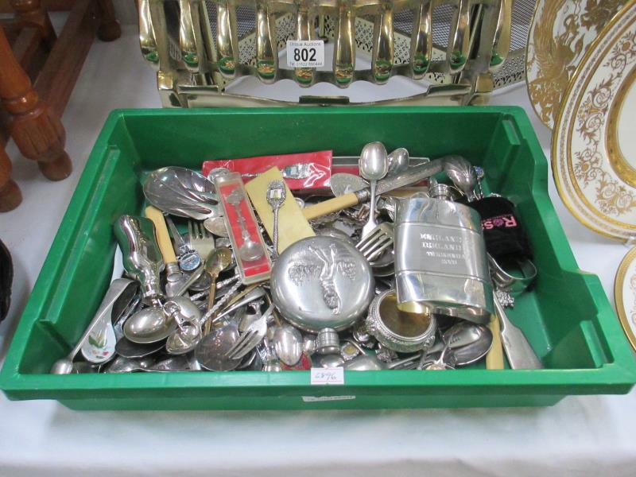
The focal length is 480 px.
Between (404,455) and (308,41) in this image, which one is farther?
(308,41)

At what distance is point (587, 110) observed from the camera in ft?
1.80

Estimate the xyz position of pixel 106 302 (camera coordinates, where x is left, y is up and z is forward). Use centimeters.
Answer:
(24, -7, 54)

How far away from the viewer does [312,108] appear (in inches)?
25.0

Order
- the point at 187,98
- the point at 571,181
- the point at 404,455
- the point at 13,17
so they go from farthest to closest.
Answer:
the point at 13,17
the point at 187,98
the point at 571,181
the point at 404,455

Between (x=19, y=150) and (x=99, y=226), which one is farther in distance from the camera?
(x=19, y=150)

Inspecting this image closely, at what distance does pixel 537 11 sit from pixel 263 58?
0.37m

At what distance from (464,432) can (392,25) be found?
1.52 feet

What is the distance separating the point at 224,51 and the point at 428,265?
358 millimetres

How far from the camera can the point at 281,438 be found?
0.48 m

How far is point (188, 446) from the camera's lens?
0.47 meters

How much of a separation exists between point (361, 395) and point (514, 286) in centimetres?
25

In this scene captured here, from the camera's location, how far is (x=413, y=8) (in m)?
0.58

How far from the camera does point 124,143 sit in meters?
0.64

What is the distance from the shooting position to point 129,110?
0.63 meters

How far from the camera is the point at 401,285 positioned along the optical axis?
1.61 ft

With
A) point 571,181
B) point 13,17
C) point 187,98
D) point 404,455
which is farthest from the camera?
point 13,17

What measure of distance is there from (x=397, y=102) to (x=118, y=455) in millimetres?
555

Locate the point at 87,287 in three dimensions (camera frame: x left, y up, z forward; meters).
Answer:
(0.26, -0.05, 0.53)

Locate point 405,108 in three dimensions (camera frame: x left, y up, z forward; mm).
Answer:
(-116, 174, 638)

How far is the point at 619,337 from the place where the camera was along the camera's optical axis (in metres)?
0.43

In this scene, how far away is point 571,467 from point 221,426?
0.35 meters

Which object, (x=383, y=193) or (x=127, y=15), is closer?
(x=383, y=193)
